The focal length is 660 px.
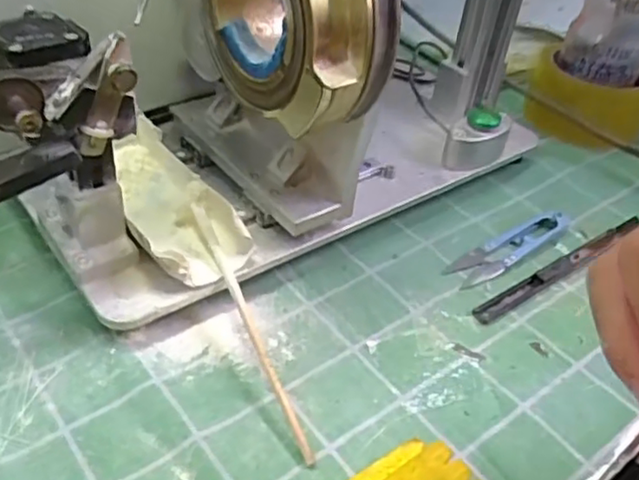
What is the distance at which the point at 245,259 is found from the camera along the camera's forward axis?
361 millimetres

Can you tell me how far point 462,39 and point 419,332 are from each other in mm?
241

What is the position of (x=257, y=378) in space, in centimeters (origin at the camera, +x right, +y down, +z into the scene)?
(-3.2, 7.0, 33.4)

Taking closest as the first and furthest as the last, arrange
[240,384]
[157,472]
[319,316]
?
[157,472] < [240,384] < [319,316]

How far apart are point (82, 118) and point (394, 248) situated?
8.35 inches

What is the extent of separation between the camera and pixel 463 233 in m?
0.439

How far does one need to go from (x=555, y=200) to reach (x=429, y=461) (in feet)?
0.885

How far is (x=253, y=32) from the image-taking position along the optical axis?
0.350 metres

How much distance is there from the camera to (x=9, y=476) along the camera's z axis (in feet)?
0.911

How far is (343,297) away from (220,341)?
0.076 meters

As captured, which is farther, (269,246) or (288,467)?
(269,246)

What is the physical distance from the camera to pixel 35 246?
38.5 centimetres

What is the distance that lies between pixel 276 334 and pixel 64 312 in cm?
11.4

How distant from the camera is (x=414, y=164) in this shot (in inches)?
18.19

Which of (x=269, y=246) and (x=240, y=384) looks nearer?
(x=240, y=384)

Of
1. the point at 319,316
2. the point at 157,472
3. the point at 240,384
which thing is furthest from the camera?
the point at 319,316

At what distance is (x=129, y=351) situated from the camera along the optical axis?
1.099 ft

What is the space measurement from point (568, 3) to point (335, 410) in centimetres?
52.0

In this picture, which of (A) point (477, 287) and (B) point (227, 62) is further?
(A) point (477, 287)

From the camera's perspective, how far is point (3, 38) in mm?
348

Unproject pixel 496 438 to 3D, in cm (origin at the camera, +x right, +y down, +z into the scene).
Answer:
(8.4, 9.5, 31.9)

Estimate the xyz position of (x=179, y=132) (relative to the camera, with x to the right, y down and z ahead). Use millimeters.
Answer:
(-94, -72, 438)

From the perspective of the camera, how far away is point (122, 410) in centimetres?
30.9
